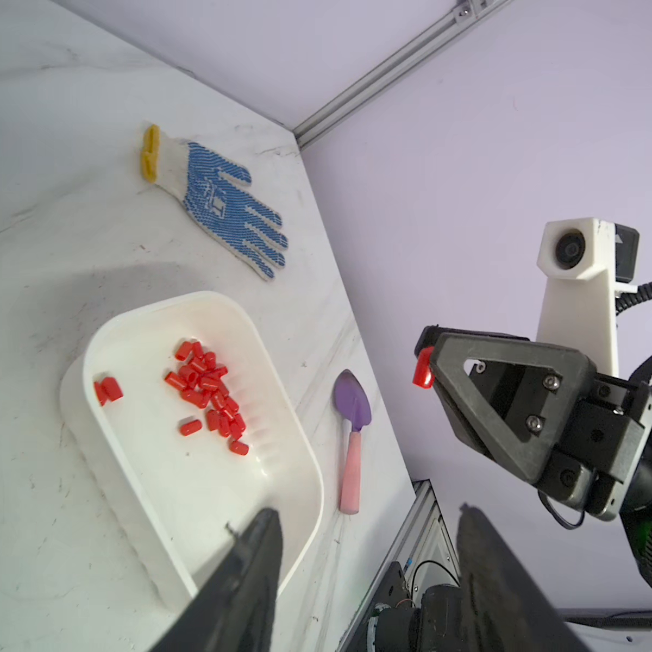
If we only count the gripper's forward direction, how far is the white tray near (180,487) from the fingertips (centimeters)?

~16.6cm

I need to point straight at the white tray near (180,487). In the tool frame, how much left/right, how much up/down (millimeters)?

Left by 174mm / down by 181mm

